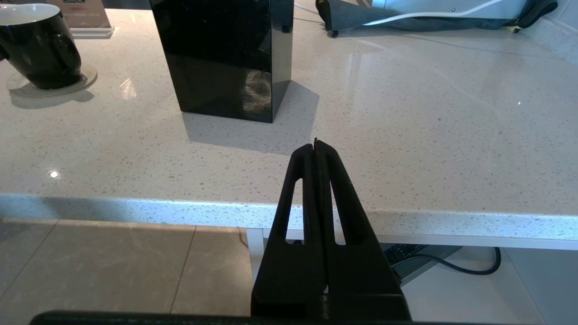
estimated depth of the black cup seen at (41, 49):
0.391 metres
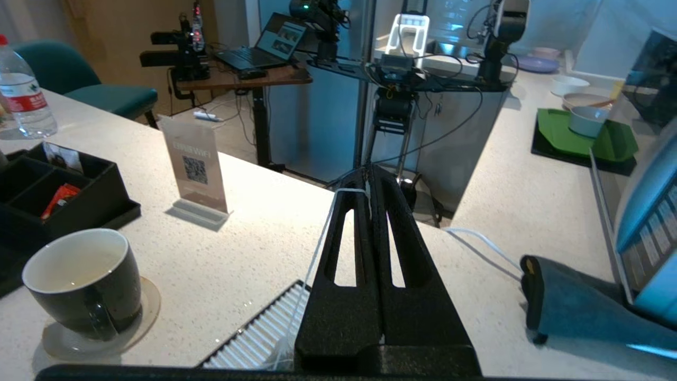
estimated depth of the spot at (100, 173):
0.525 metres
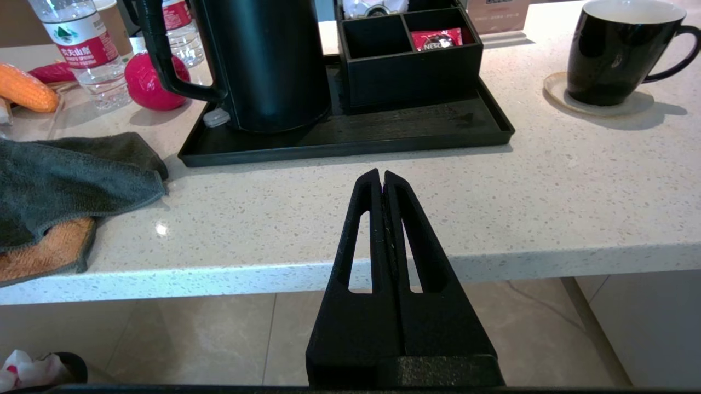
estimated depth of the spot at (228, 100):
0.380 metres
